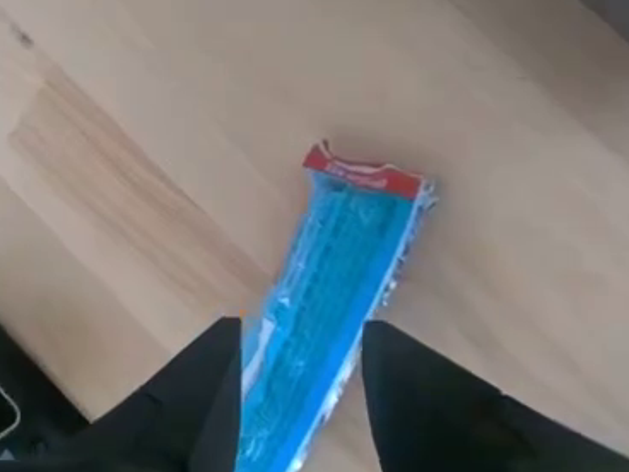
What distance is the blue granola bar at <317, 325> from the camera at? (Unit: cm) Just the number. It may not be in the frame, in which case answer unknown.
14.8
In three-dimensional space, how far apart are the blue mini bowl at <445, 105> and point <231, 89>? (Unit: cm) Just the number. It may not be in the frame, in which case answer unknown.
unknown
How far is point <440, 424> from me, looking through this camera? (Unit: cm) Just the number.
7.0
